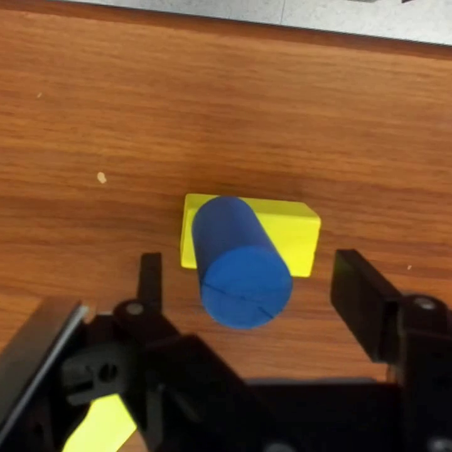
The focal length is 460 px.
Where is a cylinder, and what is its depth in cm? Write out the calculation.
Location: (243, 274)
Endpoints: (199, 284), (270, 241)
Apparent size = sqrt((270 - 199)^2 + (284 - 241)^2) = 83 px
True size: about 2.8 cm
Depth = focal length * true size / apparent size = 460 * 2.8 / 83 = 15.5 cm
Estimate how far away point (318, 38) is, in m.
0.213
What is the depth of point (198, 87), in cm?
21.7
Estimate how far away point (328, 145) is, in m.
0.226
